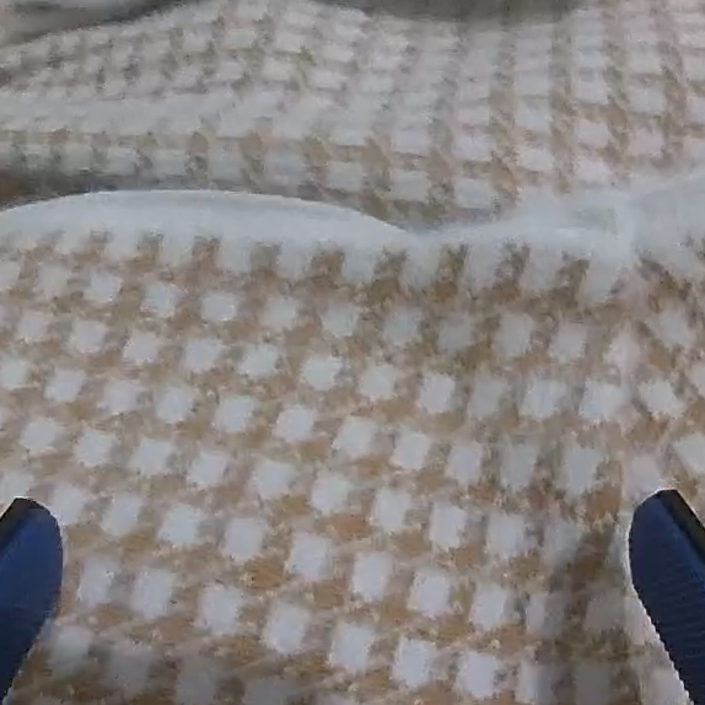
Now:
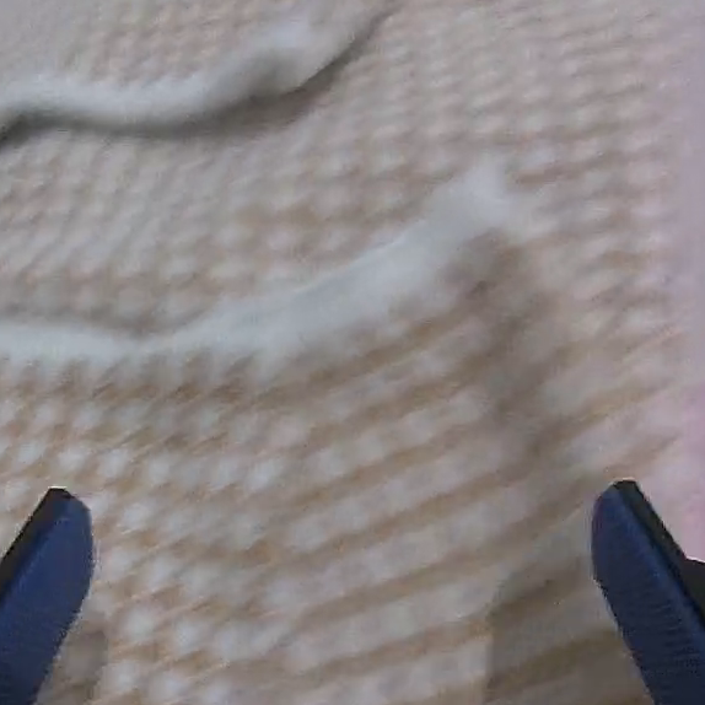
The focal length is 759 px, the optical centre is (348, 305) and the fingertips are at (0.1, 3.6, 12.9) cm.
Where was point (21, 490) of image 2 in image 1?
[248, 409]
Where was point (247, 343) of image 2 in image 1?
[581, 244]
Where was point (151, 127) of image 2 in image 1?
out of view
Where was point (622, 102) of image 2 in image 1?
out of view
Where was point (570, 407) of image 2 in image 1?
out of view
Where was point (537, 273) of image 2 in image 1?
out of view
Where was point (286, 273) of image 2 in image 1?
[601, 173]
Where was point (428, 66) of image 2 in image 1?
out of view
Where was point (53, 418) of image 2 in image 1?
[293, 318]
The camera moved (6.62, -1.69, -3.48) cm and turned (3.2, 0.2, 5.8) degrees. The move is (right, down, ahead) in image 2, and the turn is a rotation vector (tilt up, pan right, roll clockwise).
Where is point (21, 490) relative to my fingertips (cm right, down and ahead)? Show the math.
Match in image 1: (248, 409)
Lens distortion: too large to triangulate
Depth ~ 17.3 cm
Right of the camera ~ -8.2 cm
Down from the camera ~ 4.6 cm
From the fingertips = (right, down, depth) - fingertips = (-8.2, 4.6, 17.3) - (0.1, 3.6, 12.9) = (-8.3, 1.0, 4.4) cm
Between the fingers? no
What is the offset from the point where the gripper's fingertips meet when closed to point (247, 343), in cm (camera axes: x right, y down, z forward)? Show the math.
Match in image 1: (581, 244)
Lens distortion: small
With the camera's turn undone = (581, 244) rotated by (-3.2, -0.2, -5.8) degrees = (572, 264)
Disparity in x = 572 - 247 = 325 px
Pixels from centre = 572 - 348 = 224 px
Depth = (focal length * move right - pixels from centre * move ahead) / disparity = (759 * 6.62 - 224 * (-3.48)) / 325 = (5024.58 - (-779.52)) / 325 = 5804.1 / 325 = 17.9 cm
Right of the camera = (x - centre x) * depth / focal length = (247 - 348) * 17.9 / 759 = -2.4 cm
Down from the camera = (y - centre y) * depth / focal length = (343 - 305) * 17.9 / 759 = 0.9 cm
From the fingertips = (right, down, depth) - fingertips = (-2.4, 0.9, 17.9) - (0.1, 3.6, 12.9) = (-2.5, -2.7, 5.0) cm
Between the fingers? no
